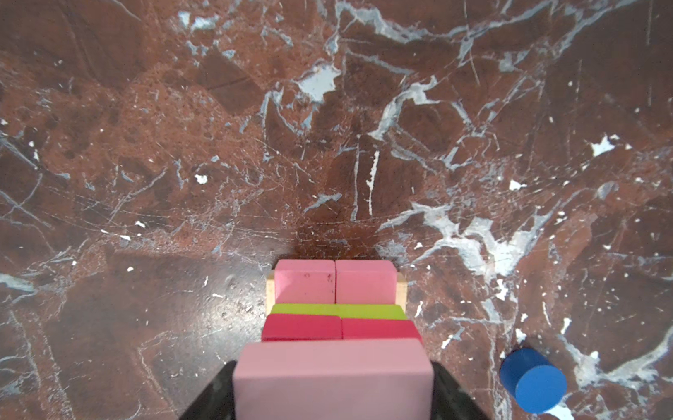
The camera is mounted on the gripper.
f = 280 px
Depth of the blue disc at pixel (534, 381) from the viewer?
16.1 cm

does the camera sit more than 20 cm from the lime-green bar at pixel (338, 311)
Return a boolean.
false

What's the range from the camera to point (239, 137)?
14.7 cm

